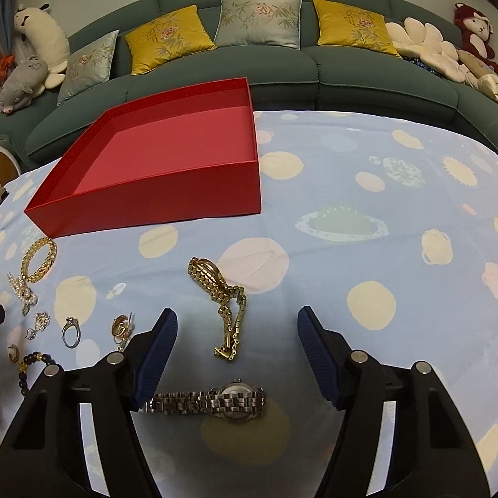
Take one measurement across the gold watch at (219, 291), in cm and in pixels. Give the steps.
Actual size ≈ 5.5 cm
Edge pixels: (209, 260), (237, 347)
Apparent size = √((237 - 209)² + (347 - 260)²) = 91 px
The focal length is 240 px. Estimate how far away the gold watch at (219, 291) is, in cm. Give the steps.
Depth = focal length × actual size / apparent size = 240 × 5.5 / 91 = 14.5 cm
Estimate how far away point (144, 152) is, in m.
0.276
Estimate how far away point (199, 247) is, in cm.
17.3
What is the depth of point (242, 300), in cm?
13.8
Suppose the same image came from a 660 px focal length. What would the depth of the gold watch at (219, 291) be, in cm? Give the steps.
Depth = focal length × actual size / apparent size = 660 × 5.5 / 91 = 39.9 cm
